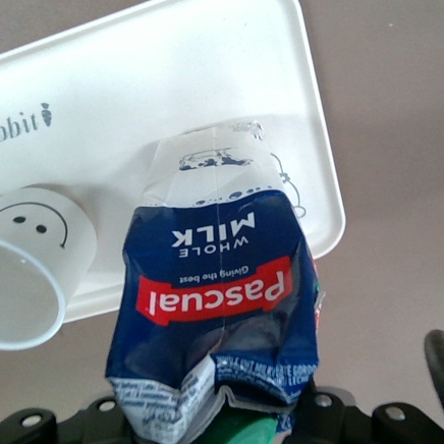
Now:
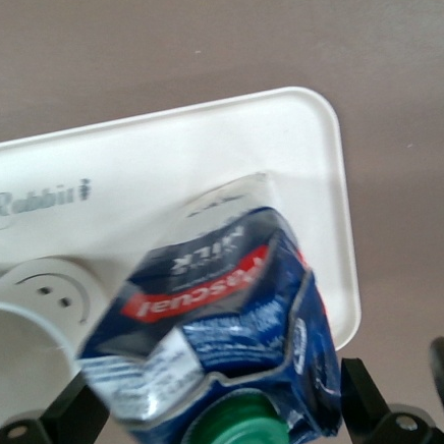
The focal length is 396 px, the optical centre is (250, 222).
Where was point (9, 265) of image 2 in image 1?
out of view
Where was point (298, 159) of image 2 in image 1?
[265, 56]
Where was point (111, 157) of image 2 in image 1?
[65, 76]
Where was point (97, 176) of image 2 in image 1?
[55, 99]
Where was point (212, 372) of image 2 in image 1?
moved
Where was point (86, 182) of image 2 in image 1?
[45, 107]
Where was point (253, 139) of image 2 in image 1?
[210, 38]
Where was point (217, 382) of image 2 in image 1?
moved
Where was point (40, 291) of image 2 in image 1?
[15, 221]
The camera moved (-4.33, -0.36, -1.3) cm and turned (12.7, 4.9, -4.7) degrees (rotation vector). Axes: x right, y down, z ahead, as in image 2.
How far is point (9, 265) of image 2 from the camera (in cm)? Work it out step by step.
Same point in image 1: out of view, so can't triangulate
Depth ≈ 30.3 cm
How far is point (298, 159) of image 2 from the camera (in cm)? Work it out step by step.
Same point in image 1: (265, 56)
Lens distortion: small
With the camera's turn undone = (265, 56) rotated by (-12.7, -4.9, 4.7) degrees = (240, 152)
Shift in x = 240 − 298 = -58 px
Pixels from centre = 240 − 250 = -10 px
Depth = (focal length × move right − pixels from centre × move ahead) / shift = (396 × (-4.33) − (-10) × (-1.3)) / (-58) = (-1714.68 − 13) / (-58) = -1727.68 / (-58) = 29.8 cm
